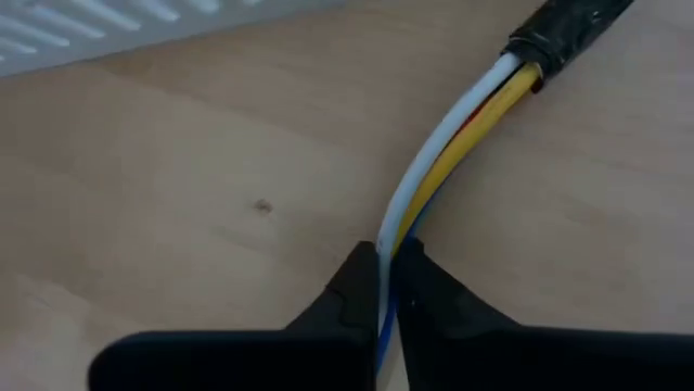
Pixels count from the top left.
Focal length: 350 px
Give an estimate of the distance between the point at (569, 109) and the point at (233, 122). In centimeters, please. ~8.7 centimeters.
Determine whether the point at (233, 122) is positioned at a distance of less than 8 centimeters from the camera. No.
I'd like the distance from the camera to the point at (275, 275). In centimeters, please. ~10.1 centimeters.
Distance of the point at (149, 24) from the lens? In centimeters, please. ~9.8 centimeters.
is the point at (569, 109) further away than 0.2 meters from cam No.
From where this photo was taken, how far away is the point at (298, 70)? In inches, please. ~3.7 inches.
